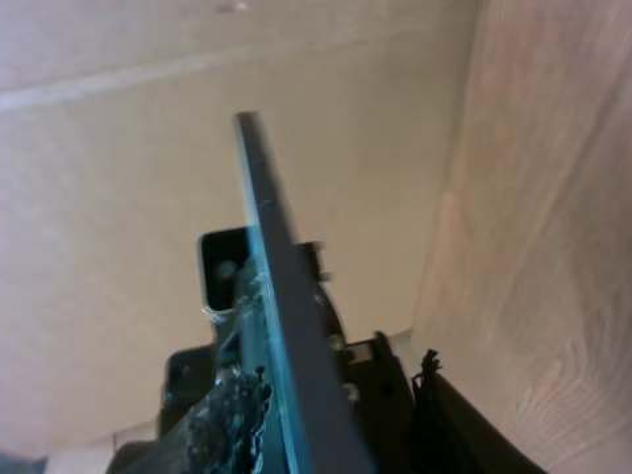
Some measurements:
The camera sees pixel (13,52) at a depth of 32.0 cm.
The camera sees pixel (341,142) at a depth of 47.0 cm.
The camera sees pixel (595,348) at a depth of 38.9 cm.
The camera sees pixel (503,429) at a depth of 64.1 cm.
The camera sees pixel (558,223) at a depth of 38.3 cm.
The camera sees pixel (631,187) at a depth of 29.8 cm.
